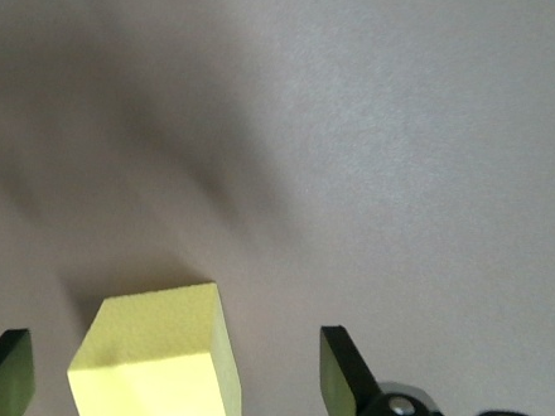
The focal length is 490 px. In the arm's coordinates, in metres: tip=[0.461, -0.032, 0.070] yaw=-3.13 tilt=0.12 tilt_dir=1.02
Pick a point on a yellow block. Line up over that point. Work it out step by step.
Yellow block: at (158, 368)
Where the gripper would land: (196, 243)
Gap right in the picture ≈ -0.010 m
Gap up in the picture ≈ -0.026 m
Picture right, in the arm's axes = (cos(yaw), sin(yaw)) = (cos(-3.13), sin(-3.13)) = (-1.000, -0.012)
Picture up, in the arm's axes = (-sin(yaw), cos(yaw)) = (0.012, -1.000)
Move = gap right × picture right + gap up × picture up = -0.010 × (-1.000, -0.012) + (-0.026) × (0.012, -1.000) = (0.010, 0.026) m
New position = tip + move = (0.461, -0.032) + (0.010, 0.026) = (0.471, -0.006) m
Distance to move = √(0.010² + 0.026²) = 0.028 m
Lined up before the move (within 0.02 m)? 0.028 ≥ 0.02, so no
